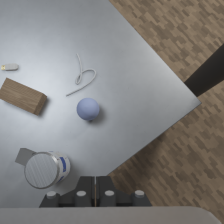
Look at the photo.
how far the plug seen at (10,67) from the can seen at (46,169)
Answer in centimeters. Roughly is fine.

About 32 centimeters.

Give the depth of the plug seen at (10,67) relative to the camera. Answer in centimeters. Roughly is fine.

55 centimeters.

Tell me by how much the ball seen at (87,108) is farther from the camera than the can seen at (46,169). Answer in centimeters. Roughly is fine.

The ball seen at (87,108) is farther by 8 centimeters.

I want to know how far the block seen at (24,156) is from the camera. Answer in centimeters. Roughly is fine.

Roughly 49 centimeters from the viewpoint.

